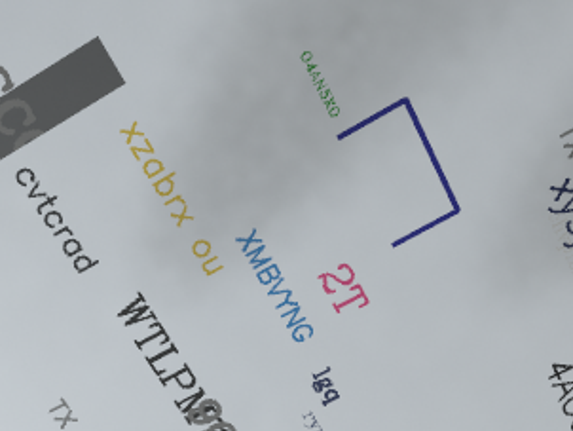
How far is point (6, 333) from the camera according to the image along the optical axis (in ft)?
0.550

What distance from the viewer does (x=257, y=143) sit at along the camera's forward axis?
0.164 metres

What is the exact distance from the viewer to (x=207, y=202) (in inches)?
6.52

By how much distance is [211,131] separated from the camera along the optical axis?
0.533ft

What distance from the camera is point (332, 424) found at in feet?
0.596

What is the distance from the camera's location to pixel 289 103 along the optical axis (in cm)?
16.3

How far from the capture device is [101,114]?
0.159 m

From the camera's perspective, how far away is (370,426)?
0.183 meters

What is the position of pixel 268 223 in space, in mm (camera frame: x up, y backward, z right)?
(-2, -168, -4)

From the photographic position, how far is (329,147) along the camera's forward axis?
0.166 metres
